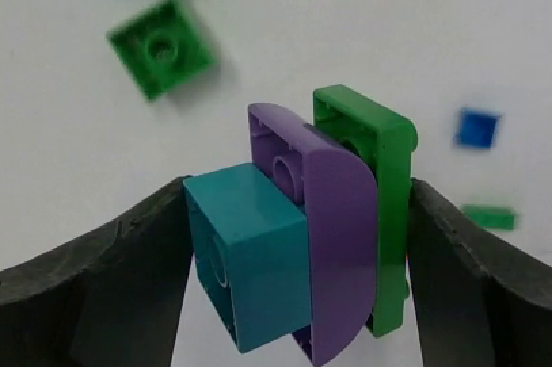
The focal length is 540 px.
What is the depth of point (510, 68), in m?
0.225
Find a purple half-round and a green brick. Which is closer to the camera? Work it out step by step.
Purple half-round: pixel (322, 176), depth ≈ 11.2 cm
Green brick: pixel (162, 48), depth ≈ 20.3 cm
Comparison: 11.2 < 20.3
Closer to the camera: purple half-round
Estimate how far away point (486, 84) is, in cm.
22.6
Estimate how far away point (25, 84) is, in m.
0.222
